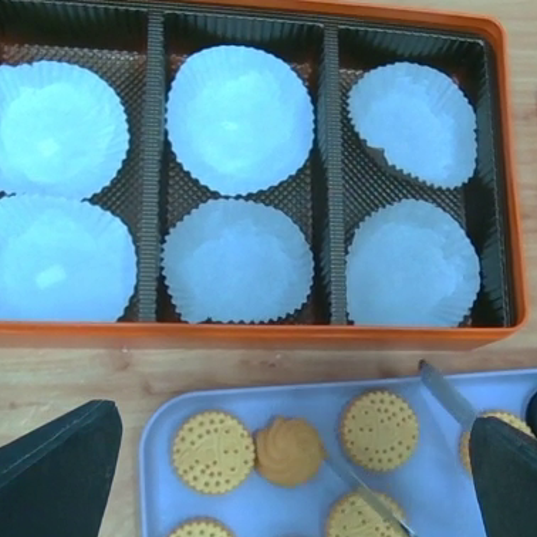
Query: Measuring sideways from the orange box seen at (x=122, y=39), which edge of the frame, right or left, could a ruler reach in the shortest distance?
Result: left
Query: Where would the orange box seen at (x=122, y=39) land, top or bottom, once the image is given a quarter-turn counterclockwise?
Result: bottom
